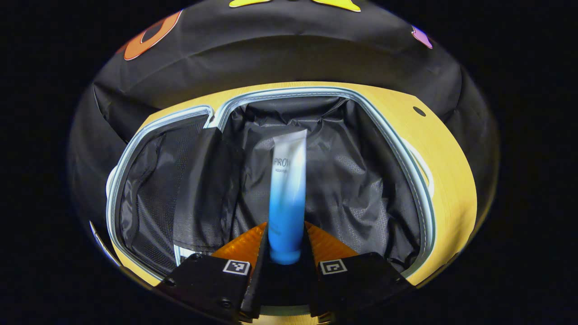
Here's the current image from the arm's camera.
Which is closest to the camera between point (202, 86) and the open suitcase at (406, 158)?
The open suitcase at (406, 158)

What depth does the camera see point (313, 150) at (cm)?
21.1 cm

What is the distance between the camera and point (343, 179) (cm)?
18.3 cm

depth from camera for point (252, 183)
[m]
0.184 m

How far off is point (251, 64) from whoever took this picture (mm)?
290 mm

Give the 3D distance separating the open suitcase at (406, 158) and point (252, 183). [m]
0.190 m

